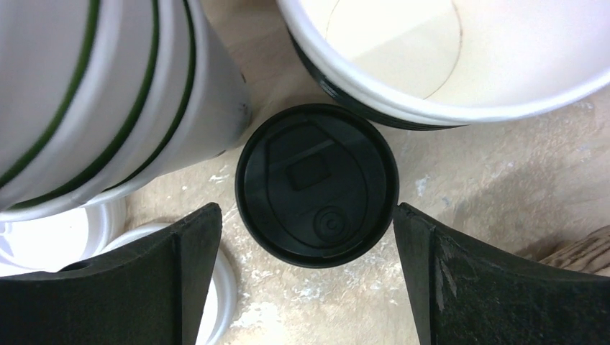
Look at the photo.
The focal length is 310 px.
Using depth, how far is the black lid located at <316, 183> from point <260, 103> (centimeters)?
6.8cm
How far from point <542, 205> is point <413, 18> (centimeters)?
13.9cm
I want the one farther from the camera, the black lid located at <316, 183> or point <375, 287>.
point <375, 287>
What is the distance between point <374, 228> and point <548, 184>, measured point to point (centimeters)?
11.7cm
Could you tell me how far apart point <375, 287> and point <349, 144> really are (centimeters)?
9.9cm
In this picture, how far from the camera is point <413, 18> (centimeters)?
14.1cm
